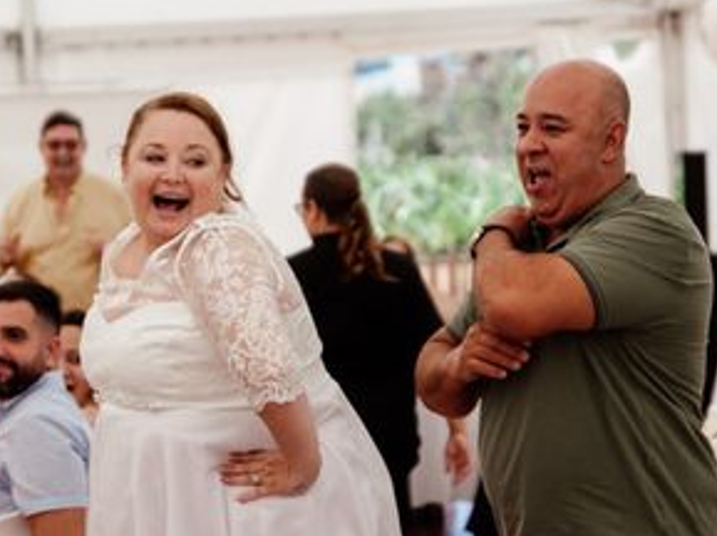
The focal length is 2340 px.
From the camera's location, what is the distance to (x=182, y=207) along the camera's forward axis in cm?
425

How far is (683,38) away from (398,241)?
4.77 meters

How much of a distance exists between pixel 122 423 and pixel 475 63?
34.6 feet

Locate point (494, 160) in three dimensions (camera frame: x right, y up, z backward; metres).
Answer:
(0.86, 0.68, -14.87)

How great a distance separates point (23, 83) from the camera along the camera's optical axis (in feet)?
46.0

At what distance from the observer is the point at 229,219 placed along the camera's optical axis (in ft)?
13.8

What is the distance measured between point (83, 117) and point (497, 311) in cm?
947

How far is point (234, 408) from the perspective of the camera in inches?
166

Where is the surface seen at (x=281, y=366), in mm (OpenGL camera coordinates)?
(-134, -171, -4095)

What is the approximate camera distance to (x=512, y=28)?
14093 mm

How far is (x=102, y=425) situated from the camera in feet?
14.0

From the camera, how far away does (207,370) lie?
4211 millimetres

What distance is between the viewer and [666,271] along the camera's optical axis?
391cm

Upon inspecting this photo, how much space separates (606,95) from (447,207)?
1077 cm

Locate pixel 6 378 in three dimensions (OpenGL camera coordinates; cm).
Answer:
(-76, -24, -501)

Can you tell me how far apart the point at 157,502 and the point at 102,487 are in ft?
0.38

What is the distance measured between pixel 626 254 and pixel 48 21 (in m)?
10.7

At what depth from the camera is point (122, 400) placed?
13.9 ft
